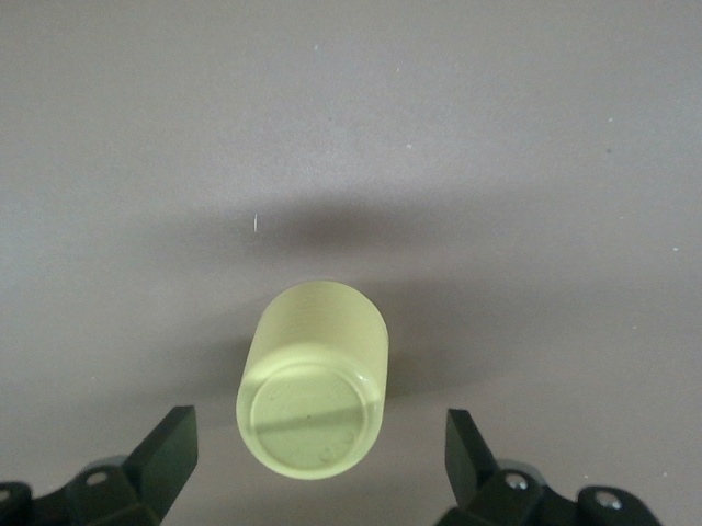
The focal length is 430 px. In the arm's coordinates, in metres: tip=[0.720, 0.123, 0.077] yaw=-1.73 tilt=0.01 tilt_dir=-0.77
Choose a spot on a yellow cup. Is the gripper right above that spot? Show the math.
Yellow cup: at (313, 396)
Where the gripper would land: (325, 419)
Error right in the picture ≈ -0.004 m
Error up in the picture ≈ 0.014 m
Picture right, in the arm's axes = (cos(yaw), sin(yaw)) = (cos(-1.73), sin(-1.73)) = (-0.159, -0.987)
Picture up, in the arm's axes = (-sin(yaw), cos(yaw)) = (0.987, -0.159)
Move = error right × picture right + error up × picture up = -0.004 × (-0.159, -0.987) + 0.014 × (0.987, -0.159) = (0.014, 0.002) m
Goal = tip + move = (0.720, 0.123) + (0.014, 0.002) = (0.734, 0.125) m
Distance to move = √(0.014² + 0.002²) = 0.014 m
Lined up (within 0.02 m)? 0.014 < 0.02, so yes
